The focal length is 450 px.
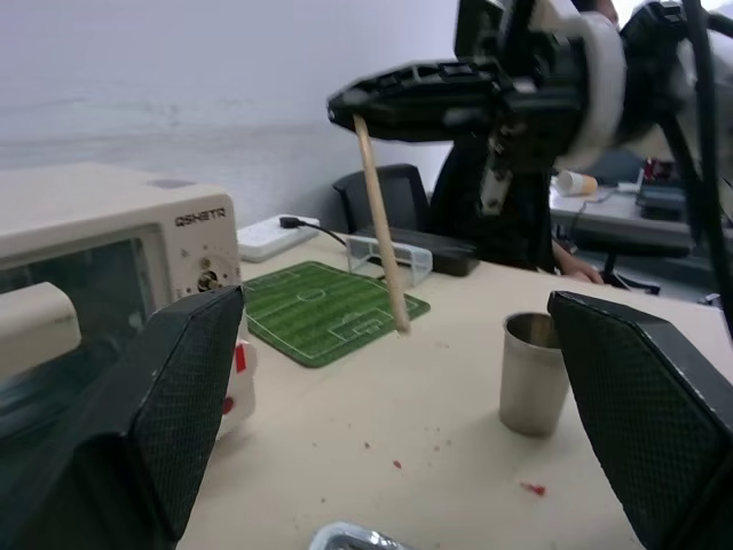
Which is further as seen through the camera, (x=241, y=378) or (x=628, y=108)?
(x=241, y=378)

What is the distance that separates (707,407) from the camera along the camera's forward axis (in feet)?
0.20

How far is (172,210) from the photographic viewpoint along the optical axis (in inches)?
9.63

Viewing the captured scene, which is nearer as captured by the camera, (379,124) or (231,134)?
(379,124)

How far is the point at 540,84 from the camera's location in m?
0.19

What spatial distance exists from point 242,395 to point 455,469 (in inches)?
6.21

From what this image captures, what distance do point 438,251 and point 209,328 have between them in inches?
24.91

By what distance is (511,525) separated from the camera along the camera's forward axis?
26.9cm

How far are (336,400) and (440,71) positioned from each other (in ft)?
0.91

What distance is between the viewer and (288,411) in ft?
1.22

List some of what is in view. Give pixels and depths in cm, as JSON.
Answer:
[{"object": "white power strip", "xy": [276, 235], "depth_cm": 77.2}, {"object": "green football-pitch mat", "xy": [326, 311], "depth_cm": 53.7}, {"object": "wooden skewer", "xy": [380, 229], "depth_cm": 20.0}]

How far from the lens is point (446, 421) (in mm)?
362

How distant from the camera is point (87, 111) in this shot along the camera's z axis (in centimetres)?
59.6

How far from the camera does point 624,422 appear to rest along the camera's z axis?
7.5cm

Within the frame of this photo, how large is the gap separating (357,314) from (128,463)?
0.48 meters

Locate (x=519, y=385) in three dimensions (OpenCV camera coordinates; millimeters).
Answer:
(118, 83, 336)

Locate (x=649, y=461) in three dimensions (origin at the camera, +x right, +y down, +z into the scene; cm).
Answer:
(4.5, 2.9, 6.8)

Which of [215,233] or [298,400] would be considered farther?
[298,400]
